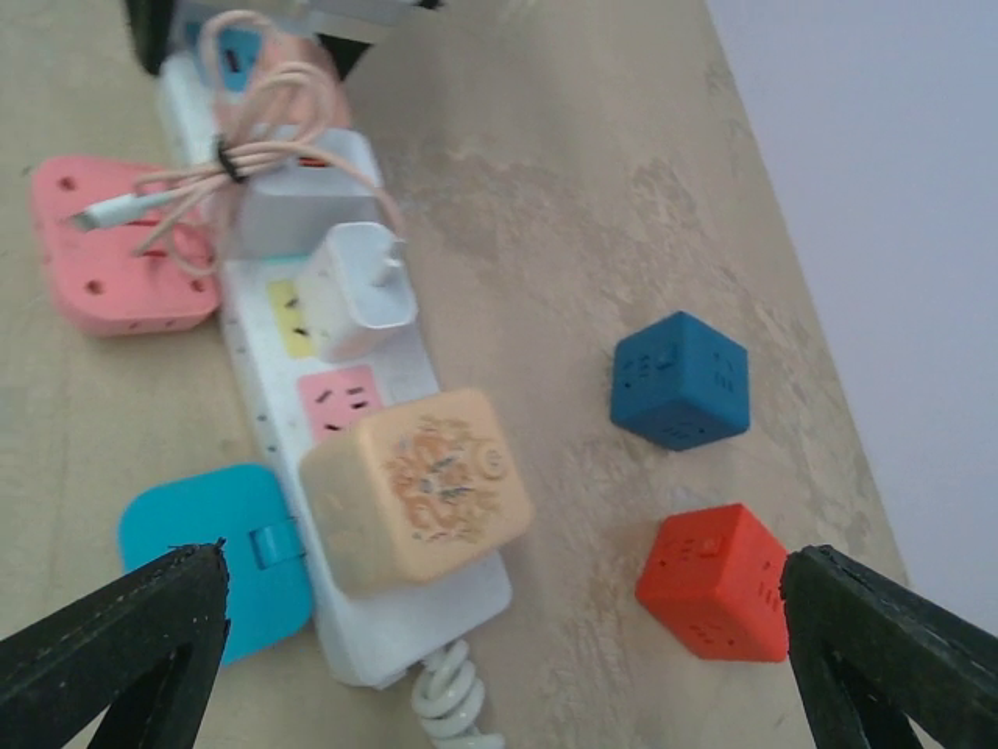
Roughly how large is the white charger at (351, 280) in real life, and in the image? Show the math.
Physical size ~ 4.7 cm
Opposite edges: (336, 226), (371, 349)
Size in the image = sqrt((371 - 336)**2 + (349 - 226)**2) = 128 px
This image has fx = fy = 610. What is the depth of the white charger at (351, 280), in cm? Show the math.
Distance from the camera = focal length * physical size / size in the image = 610 * 4.7 / 128 = 22.4 cm
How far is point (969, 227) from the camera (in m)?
0.478
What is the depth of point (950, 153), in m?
0.487
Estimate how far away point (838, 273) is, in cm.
56.5
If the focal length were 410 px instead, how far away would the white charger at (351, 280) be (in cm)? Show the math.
Distance from the camera = focal length * physical size / size in the image = 410 * 4.7 / 128 = 15.1 cm
